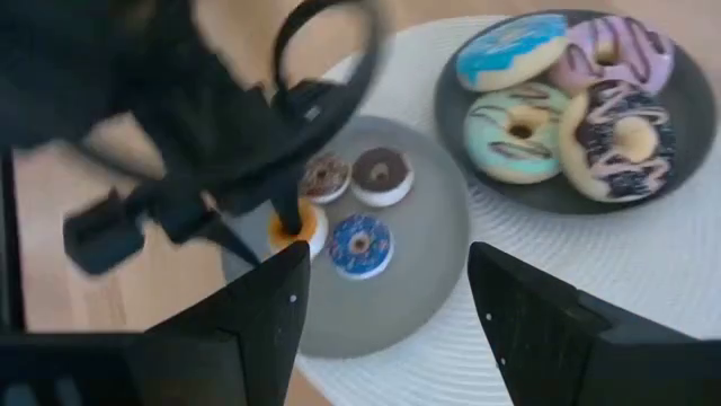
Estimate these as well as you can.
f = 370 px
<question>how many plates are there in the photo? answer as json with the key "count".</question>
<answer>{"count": 2}</answer>
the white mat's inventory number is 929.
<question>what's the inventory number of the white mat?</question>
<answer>929</answer>
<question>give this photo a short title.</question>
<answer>robot gripper over toy donuts</answer>
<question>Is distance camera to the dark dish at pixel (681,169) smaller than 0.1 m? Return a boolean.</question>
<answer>False</answer>
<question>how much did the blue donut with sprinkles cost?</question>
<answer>i can't tell its price from a photo.</answer>
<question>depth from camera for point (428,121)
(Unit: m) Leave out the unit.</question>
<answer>0.325</answer>
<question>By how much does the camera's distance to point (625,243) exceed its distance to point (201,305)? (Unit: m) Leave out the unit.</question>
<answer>0.182</answer>
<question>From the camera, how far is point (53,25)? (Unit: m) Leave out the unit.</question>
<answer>0.109</answer>
